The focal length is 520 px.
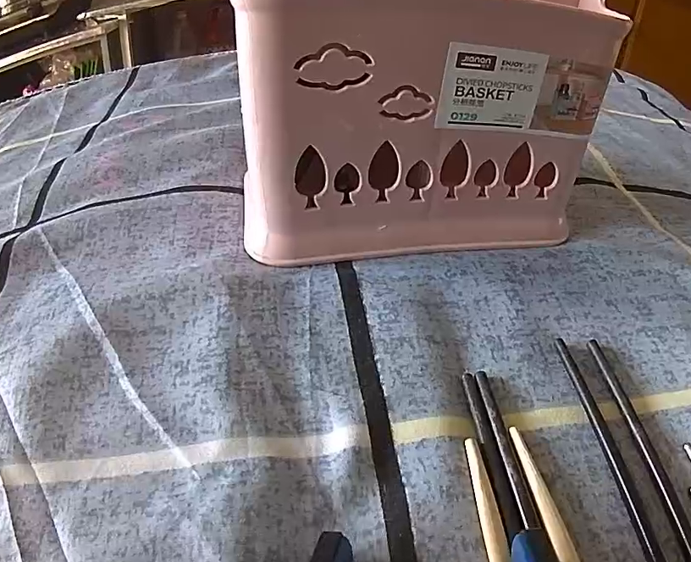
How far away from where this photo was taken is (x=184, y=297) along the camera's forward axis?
0.188 meters

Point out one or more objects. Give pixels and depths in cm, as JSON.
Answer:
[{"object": "blue checked cloth", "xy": [102, 371], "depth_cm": 16.3}, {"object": "pink plastic basket", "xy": [417, 151], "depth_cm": 19.3}]

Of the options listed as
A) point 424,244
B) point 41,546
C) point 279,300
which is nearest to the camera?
point 41,546

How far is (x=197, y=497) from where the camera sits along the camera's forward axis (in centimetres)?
12.7

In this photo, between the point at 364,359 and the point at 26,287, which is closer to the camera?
the point at 364,359

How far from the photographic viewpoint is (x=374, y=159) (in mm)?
193

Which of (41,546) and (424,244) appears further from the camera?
(424,244)

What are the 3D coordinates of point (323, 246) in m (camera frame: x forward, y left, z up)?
(0.209, 0.009, 0.014)

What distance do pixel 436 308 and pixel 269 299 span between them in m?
0.060

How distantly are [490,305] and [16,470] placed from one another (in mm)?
173

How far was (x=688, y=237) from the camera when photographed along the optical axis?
0.236m

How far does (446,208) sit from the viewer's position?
8.30 inches

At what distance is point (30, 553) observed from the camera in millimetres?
112

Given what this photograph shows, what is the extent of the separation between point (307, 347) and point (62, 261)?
0.432 ft

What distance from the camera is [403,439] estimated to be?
141 mm

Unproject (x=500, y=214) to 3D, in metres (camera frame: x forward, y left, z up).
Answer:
(0.215, -0.065, 0.030)

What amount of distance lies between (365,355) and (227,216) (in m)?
0.109

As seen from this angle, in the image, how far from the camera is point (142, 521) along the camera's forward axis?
0.121 metres
